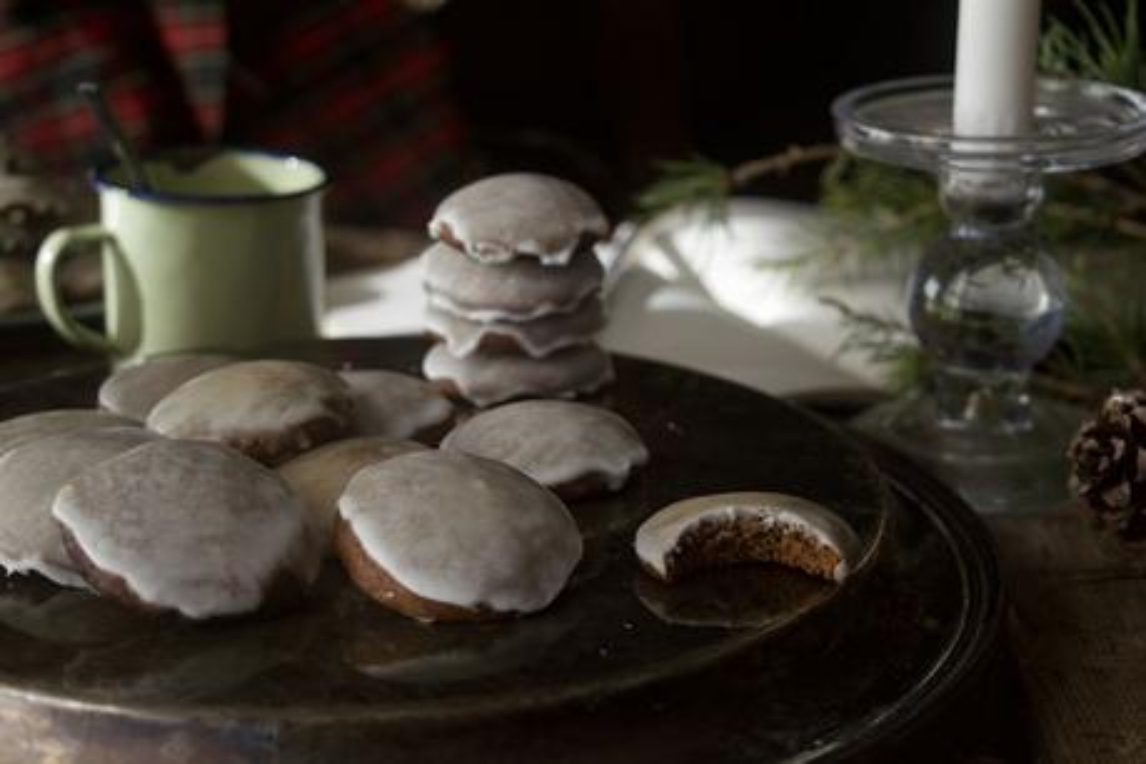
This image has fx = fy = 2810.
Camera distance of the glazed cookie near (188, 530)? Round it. The camera is 76 cm from the glazed cookie near (188, 530).
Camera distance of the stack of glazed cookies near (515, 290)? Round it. The camera is 90 cm from the stack of glazed cookies near (515, 290).
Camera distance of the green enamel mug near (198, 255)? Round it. The camera is 100 cm from the green enamel mug near (198, 255).
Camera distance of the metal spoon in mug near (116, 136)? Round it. The camera is 101 cm from the metal spoon in mug near (116, 136).
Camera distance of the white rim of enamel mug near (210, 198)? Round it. The camera is 99 cm from the white rim of enamel mug near (210, 198).
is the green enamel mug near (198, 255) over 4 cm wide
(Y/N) Y
